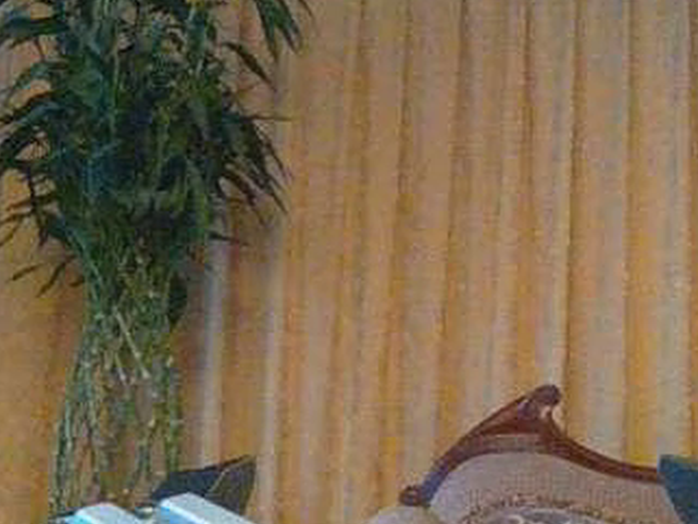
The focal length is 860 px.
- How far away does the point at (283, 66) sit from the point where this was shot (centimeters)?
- About 278.1 centimeters.
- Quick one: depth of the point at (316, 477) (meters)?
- Approximately 2.667 meters.
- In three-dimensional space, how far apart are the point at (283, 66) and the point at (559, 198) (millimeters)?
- Roughly 980 millimeters.
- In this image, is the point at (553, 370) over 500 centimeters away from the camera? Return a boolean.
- False
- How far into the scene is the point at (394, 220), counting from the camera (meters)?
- 2.667 meters from the camera.
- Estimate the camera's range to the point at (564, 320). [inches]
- The depth is 99.6 inches.
